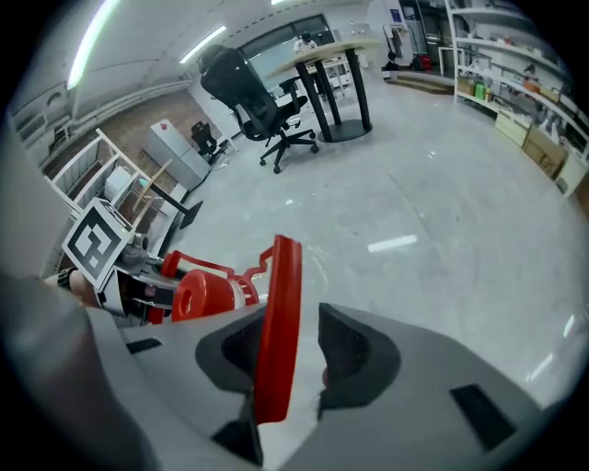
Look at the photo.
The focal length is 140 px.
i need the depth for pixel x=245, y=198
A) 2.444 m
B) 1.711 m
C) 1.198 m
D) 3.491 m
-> C
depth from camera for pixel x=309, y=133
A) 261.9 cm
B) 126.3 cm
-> B
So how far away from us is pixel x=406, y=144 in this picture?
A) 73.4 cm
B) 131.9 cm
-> A
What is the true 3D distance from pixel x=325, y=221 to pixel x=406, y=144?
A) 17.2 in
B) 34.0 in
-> B
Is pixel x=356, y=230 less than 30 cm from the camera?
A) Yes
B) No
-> B
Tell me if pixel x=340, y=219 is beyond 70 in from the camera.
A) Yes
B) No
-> B
